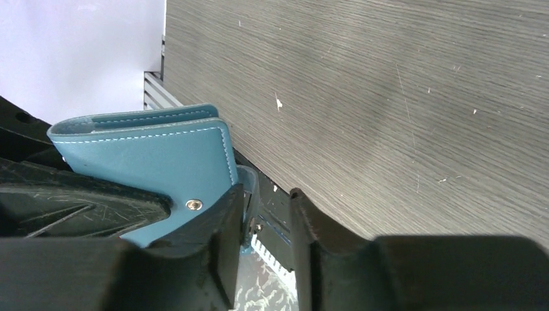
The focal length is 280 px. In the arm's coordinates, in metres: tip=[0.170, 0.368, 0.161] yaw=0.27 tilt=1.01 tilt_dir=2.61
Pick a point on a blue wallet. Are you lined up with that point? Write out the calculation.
Blue wallet: pixel (158, 151)
Spot straight below the gripper: (392, 154)
Error right in the picture: about -0.015 m
Error up in the picture: about 0.027 m
Picture right, in the arm's axes = (cos(yaw), sin(yaw)) = (cos(0.27), sin(0.27)) = (0.964, 0.267)
Picture up, in the arm's axes = (-sin(yaw), cos(yaw)) = (-0.267, 0.964)
Move = error right * picture right + error up * picture up = -0.015 * (0.964, 0.267) + 0.027 * (-0.267, 0.964) = (-0.022, 0.022) m
New position = tip + move = (0.170, 0.368) + (-0.022, 0.022) = (0.148, 0.390) m
Length of the move = sqrt((-0.022)^2 + 0.022^2) = 0.031 m
Lined up (within 0.02 m)? 0.031 >= 0.02, so no
